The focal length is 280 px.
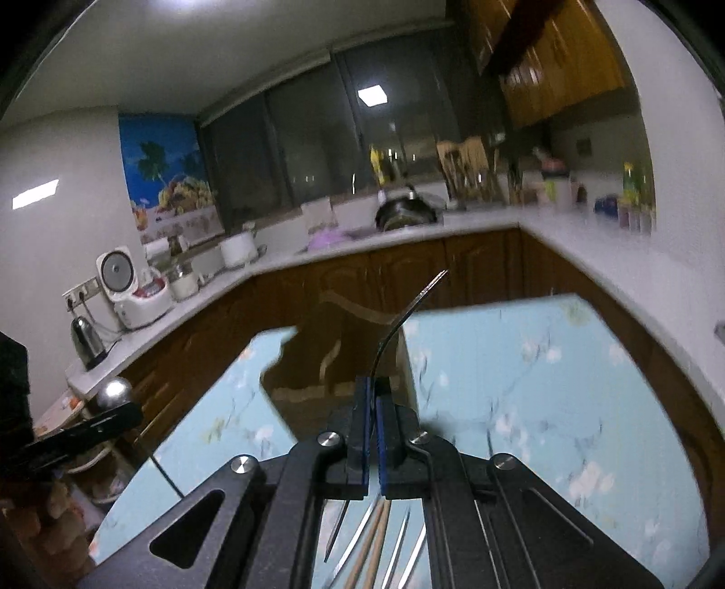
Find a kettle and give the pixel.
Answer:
[88,340]

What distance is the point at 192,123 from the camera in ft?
5.458

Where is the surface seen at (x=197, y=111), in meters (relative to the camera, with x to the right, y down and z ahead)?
(-1.479, -1.730, 1.621)

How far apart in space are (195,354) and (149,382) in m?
0.280

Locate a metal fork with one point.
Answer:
(408, 313)

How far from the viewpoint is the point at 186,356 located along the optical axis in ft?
3.323

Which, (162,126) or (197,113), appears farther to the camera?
(197,113)

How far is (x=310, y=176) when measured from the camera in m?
1.855

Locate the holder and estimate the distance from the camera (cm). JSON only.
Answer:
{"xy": [335, 358], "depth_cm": 26.9}

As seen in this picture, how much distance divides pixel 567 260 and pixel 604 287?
0.734ft

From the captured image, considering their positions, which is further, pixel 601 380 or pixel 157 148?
pixel 157 148

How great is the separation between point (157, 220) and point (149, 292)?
0.837 meters

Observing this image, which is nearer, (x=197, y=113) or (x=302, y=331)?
(x=302, y=331)

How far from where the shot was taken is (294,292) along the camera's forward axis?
1.470 metres

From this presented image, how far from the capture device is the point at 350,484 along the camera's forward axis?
0.066 metres

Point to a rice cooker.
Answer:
(131, 290)

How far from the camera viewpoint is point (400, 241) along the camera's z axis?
121.2 cm

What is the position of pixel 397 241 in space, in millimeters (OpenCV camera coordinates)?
(130, -308, 1214)

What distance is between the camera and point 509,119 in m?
1.354

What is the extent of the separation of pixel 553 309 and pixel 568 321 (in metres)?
0.053

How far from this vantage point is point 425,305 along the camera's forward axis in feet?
4.400
